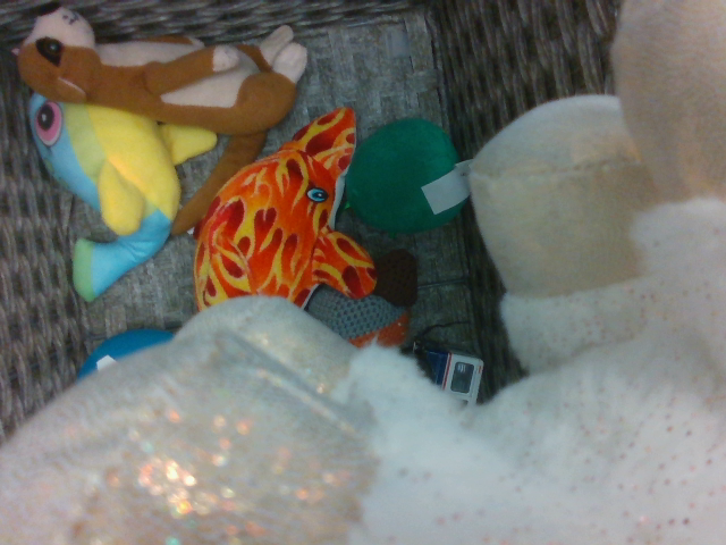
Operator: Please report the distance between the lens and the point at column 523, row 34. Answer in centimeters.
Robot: 34.8 cm
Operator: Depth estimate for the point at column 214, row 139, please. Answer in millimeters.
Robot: 473 mm
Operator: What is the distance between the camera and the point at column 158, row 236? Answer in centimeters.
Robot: 46.7 cm
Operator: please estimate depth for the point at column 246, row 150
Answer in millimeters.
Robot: 467 mm
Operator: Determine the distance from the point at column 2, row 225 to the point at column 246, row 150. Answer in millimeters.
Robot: 155 mm
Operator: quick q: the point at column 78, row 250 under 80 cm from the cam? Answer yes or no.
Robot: yes
